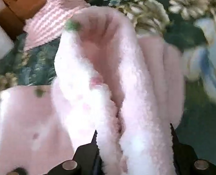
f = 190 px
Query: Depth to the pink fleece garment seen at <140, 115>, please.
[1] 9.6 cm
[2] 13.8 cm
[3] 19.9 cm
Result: [1] 9.6 cm
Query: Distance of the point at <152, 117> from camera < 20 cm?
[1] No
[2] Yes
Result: [2] Yes
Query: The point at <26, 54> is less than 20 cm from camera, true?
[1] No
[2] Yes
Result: [1] No
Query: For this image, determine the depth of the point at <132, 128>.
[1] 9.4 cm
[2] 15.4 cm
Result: [1] 9.4 cm
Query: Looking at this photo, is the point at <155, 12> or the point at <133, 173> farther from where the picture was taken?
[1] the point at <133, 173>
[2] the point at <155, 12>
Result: [2] the point at <155, 12>
